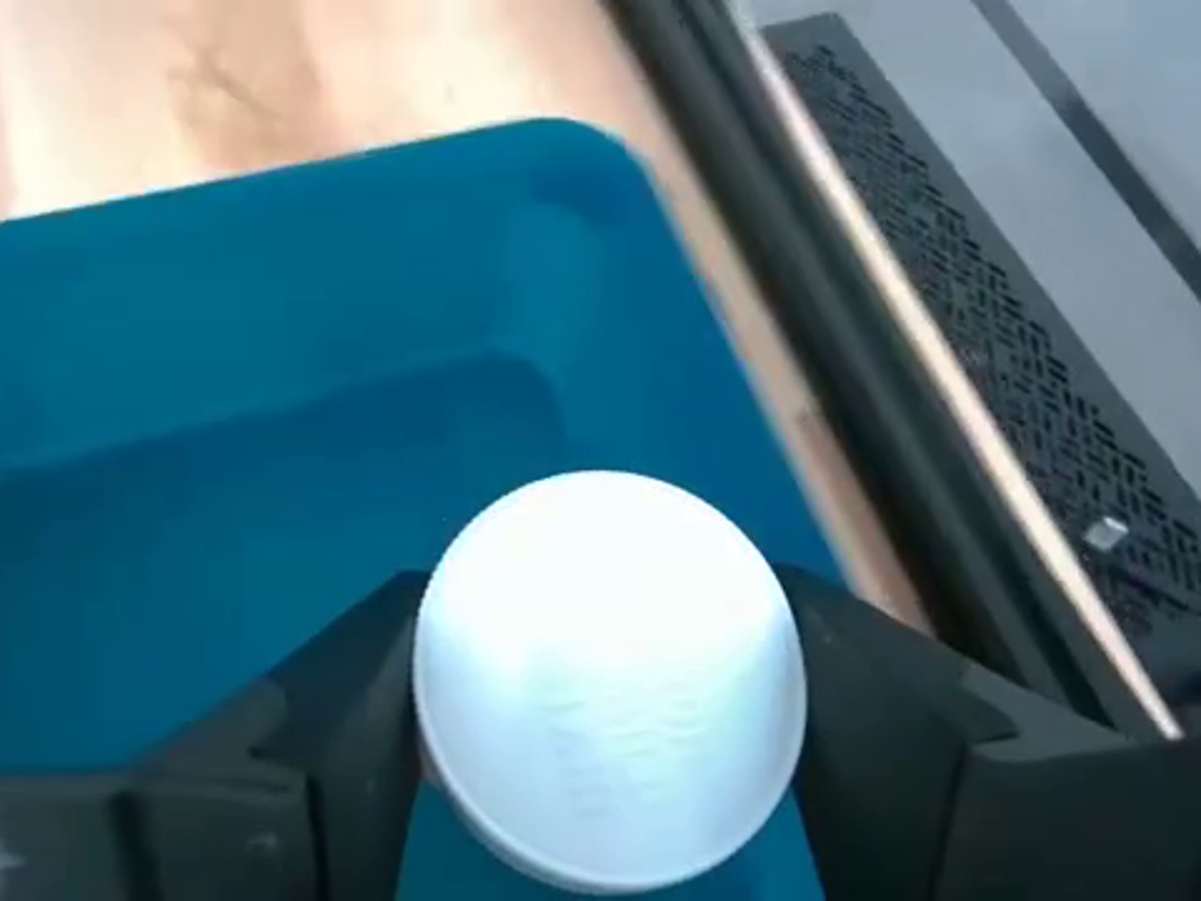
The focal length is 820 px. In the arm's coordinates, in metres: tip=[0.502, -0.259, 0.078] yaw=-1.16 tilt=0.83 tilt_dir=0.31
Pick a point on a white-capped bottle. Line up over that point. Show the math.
White-capped bottle: pixel (609, 677)
Where the gripper would land: (566, 592)
Offset right in the image ≈ 0.000 m
Offset up in the image ≈ -0.014 m
Image right, in the arm's axes = (cos(yaw), sin(yaw)) = (cos(-1.16), sin(-1.16)) = (0.399, -0.917)
Image up, in the arm's axes = (-sin(yaw), cos(yaw)) = (0.917, 0.399)
Move = offset right · image right + offset up · image up = 0.000 · (0.399, -0.917) + (-0.014) · (0.917, 0.399) = (-0.013, -0.006) m
New position = tip + move = (0.502, -0.259) + (-0.013, -0.006) = (0.489, -0.265) m
Length of the move = √((-0.013)² + (-0.006)²) = 0.014 m
Lined up before the move (within 0.02 m)? 0.014 < 0.02, so yes
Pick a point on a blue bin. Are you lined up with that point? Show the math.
Blue bin: pixel (186, 476)
Where the gripper would land: (566, 592)
Offset right in the image ≈ -0.072 m
Offset up in the image ≈ 0.047 m
Image right, in the arm's axes = (cos(yaw), sin(yaw)) = (cos(-1.16), sin(-1.16)) = (0.399, -0.917)
Image up, in the arm's axes = (-sin(yaw), cos(yaw)) = (0.917, 0.399)
Move = offset right · image right + offset up · image up = -0.072 · (0.399, -0.917) + 0.047 · (0.917, 0.399) = (0.014, 0.085) m
New position = tip + move = (0.502, -0.259) + (0.014, 0.085) = (0.516, -0.174) m
Length of the move = √(0.014² + 0.085²) = 0.086 m
Lined up (within 0.02 m)? 0.086 ≥ 0.02, so no
